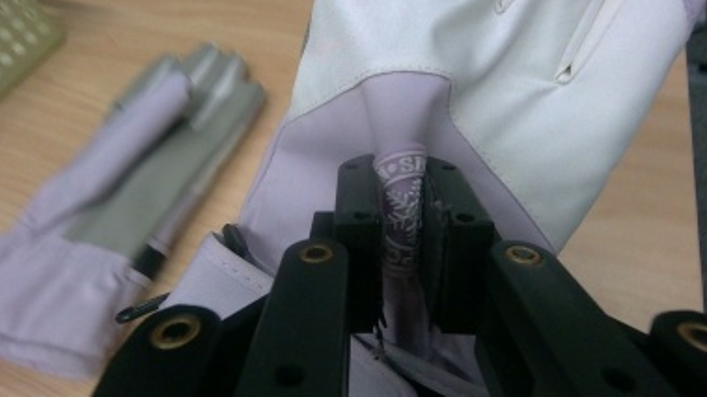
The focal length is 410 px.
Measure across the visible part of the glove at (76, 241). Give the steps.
True size: about 23.1 cm
Edges: (7, 356), (189, 57)
Apparent size = sqrt((189 - 7)^2 + (356 - 57)^2) = 350 px
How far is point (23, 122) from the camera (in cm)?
34.4
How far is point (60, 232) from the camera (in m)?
0.24
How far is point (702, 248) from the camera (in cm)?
83.0
